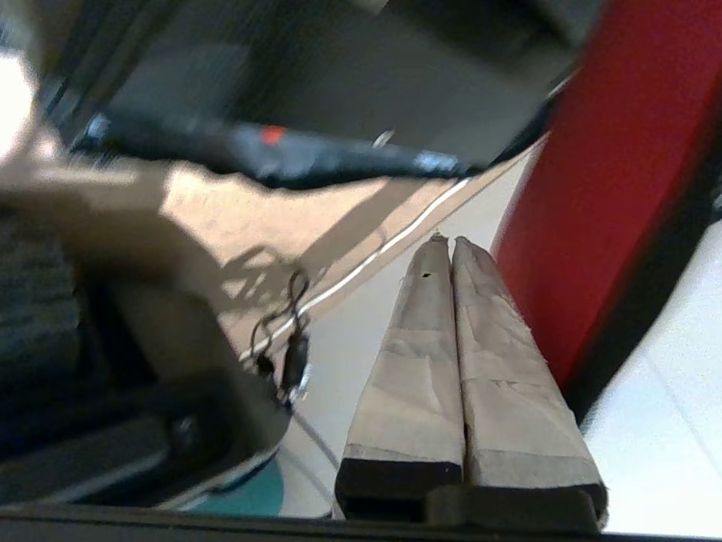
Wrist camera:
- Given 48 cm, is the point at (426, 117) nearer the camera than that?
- yes
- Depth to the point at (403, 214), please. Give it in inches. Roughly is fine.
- The camera is 32 in from the point at (403, 214).
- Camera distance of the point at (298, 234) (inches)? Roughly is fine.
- Looks like 27 in.
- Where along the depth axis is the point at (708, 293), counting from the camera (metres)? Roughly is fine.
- The depth is 0.66 m.
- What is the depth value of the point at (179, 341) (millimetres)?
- I'd say 477 mm.
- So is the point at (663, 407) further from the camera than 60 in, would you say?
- no
